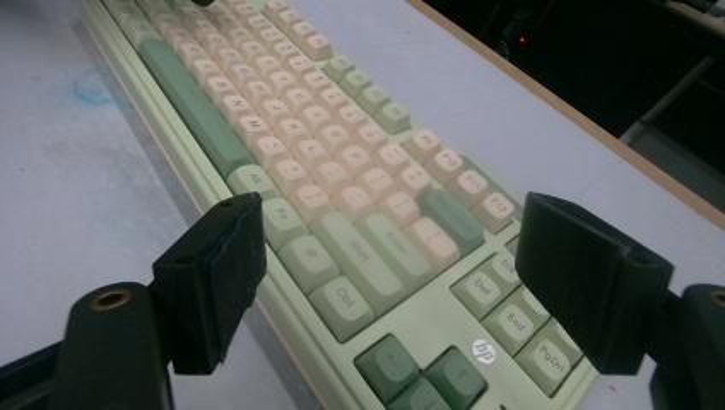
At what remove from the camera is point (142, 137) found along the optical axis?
0.681 ft

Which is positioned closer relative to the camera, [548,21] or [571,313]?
[571,313]

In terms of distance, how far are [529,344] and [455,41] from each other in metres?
0.40

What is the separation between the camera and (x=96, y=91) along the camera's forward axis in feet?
0.72

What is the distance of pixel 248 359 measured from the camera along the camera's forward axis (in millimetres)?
147

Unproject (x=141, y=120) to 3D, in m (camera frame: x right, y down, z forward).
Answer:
(-0.129, -0.049, 0.216)

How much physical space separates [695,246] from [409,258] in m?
0.29

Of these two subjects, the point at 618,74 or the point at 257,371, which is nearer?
the point at 257,371

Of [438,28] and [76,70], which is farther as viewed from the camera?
[438,28]

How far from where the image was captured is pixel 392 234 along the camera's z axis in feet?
0.57

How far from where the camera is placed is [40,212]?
0.528 feet

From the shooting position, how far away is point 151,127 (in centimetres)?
20.4

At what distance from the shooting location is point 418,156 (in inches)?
8.52

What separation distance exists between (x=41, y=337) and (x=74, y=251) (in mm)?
36

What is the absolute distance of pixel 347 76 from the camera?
246 millimetres

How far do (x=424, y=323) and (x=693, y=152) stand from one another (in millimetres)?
1634

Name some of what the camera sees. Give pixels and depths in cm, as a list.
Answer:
- keyboard (282, 111): 21.1 cm

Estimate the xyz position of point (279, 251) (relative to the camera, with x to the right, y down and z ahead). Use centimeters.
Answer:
(-3.5, 2.0, 15.8)
